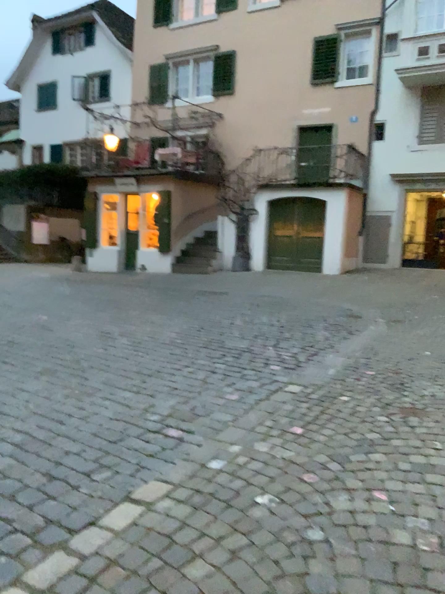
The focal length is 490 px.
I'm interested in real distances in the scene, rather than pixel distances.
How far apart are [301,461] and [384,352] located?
8.66 ft

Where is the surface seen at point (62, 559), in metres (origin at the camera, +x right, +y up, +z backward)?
(-0.61, -1.03, -1.89)

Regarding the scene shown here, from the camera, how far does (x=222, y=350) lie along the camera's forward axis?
16.4 ft

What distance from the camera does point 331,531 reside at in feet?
6.59

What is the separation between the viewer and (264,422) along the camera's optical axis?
10.4 feet

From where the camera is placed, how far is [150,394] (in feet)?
12.2

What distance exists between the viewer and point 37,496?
7.55 ft

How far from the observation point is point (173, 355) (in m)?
4.80

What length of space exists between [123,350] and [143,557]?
310cm

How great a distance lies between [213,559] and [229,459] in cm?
80

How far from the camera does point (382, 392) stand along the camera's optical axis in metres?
3.75

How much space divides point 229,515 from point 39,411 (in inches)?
68.7

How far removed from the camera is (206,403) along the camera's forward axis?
353cm

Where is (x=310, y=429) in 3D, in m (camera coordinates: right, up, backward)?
(0.55, -0.86, -3.05)

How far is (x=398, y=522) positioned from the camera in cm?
206

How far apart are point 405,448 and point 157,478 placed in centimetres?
138

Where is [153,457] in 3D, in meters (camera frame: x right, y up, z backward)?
(-0.38, -0.91, -2.69)
